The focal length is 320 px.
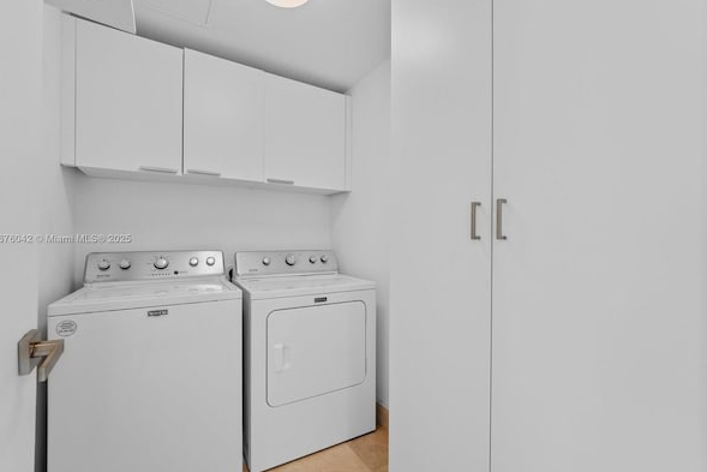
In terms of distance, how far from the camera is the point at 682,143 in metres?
0.59

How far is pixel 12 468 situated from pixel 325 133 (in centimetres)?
211

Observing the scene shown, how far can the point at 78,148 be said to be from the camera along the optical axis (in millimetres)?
1593

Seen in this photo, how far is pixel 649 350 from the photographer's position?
631mm

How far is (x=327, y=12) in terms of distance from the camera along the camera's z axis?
1643mm

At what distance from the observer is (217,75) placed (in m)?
1.92

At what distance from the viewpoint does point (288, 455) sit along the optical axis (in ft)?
5.53

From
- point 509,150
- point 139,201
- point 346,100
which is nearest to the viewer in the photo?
point 509,150

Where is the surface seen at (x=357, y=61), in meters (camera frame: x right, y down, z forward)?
(0.03, -1.13, 2.10)

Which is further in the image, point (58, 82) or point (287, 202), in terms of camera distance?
point (287, 202)

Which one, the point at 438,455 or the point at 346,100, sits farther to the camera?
the point at 346,100

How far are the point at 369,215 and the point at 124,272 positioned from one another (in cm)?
148

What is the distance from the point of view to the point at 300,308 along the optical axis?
172cm

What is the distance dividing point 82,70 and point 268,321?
1525 mm

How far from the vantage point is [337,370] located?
183 cm

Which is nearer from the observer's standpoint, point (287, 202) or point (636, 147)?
point (636, 147)

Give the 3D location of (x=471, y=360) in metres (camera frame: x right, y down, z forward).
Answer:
(0.37, 0.39, 0.99)

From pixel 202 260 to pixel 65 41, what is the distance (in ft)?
4.10

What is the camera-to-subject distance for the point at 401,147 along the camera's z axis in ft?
4.15

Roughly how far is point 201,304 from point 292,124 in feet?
4.24

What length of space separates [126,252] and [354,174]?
4.93 feet

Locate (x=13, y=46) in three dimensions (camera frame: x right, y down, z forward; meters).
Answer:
(-0.58, -0.33, 0.57)

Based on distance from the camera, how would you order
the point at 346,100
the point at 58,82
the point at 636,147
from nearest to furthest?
the point at 636,147, the point at 58,82, the point at 346,100
